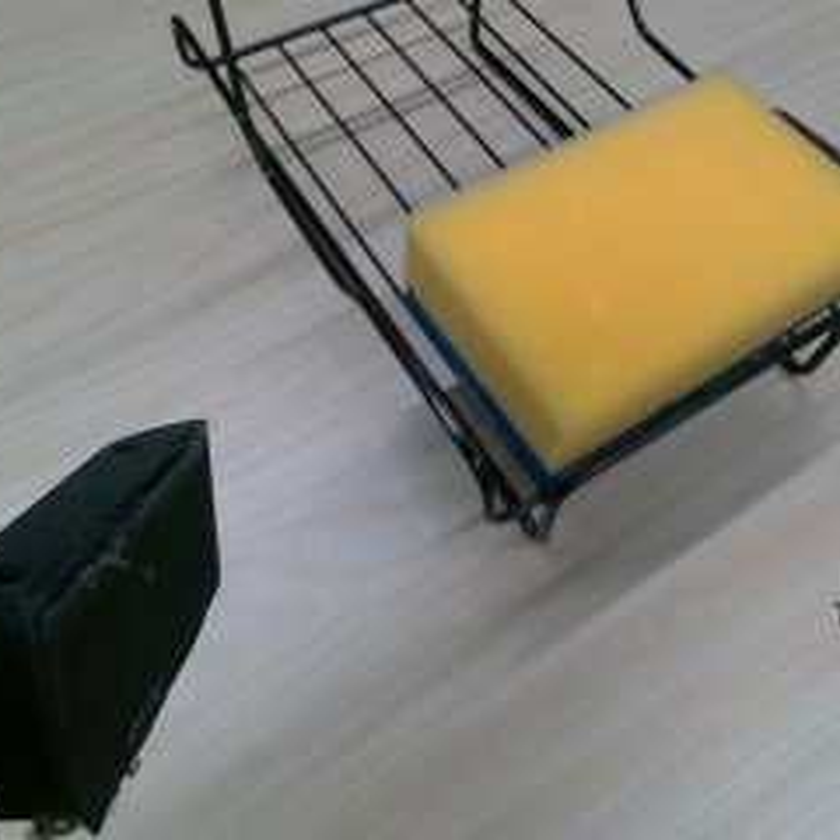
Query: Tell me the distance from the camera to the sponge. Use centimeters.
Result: 18.2
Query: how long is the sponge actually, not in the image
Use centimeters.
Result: 11.2
